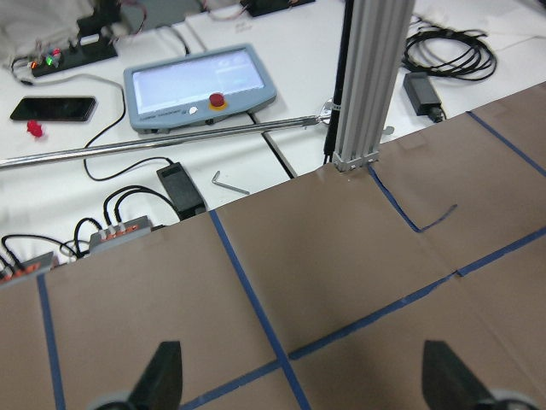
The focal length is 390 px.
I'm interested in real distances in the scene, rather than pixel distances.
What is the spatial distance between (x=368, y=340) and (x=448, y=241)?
6.80 inches

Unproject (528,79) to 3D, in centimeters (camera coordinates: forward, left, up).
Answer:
(80.1, -51.3, 25.6)

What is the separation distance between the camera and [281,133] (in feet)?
2.285

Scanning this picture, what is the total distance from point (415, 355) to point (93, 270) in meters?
0.395

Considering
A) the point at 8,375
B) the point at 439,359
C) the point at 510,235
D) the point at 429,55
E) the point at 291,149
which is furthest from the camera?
the point at 429,55

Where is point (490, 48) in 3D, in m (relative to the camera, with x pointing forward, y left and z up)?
(0.842, -0.457, 0.334)

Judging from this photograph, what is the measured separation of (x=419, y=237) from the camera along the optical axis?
519 millimetres

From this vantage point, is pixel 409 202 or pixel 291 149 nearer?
pixel 409 202

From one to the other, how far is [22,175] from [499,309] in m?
0.709

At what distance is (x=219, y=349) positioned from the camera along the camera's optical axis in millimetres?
444

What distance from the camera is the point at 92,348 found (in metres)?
0.442

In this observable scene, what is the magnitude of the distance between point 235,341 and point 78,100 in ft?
1.769

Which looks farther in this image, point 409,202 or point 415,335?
point 409,202

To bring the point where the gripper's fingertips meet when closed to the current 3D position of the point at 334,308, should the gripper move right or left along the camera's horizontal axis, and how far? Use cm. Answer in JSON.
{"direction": "right", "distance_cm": 5.7}

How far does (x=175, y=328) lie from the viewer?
455 millimetres

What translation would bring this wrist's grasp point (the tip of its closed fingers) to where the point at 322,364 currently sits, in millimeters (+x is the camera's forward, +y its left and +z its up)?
(278, -39, -119)

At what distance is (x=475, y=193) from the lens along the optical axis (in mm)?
556

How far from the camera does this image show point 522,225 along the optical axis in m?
0.531

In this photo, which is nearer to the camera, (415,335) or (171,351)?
(171,351)

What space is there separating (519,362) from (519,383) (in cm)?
2.2

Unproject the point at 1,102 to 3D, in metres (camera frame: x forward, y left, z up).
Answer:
(0.719, 0.505, 0.186)

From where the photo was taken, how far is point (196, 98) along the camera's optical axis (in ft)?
2.319

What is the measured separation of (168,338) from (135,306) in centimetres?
5.8

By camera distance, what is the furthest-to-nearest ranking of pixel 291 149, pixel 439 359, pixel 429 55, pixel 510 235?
pixel 429 55 > pixel 291 149 > pixel 510 235 > pixel 439 359

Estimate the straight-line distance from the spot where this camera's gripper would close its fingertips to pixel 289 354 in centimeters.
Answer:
30.3

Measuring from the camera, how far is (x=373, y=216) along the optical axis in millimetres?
532

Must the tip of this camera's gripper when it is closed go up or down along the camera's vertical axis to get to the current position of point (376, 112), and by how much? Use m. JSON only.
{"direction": "up", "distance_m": 0.180}
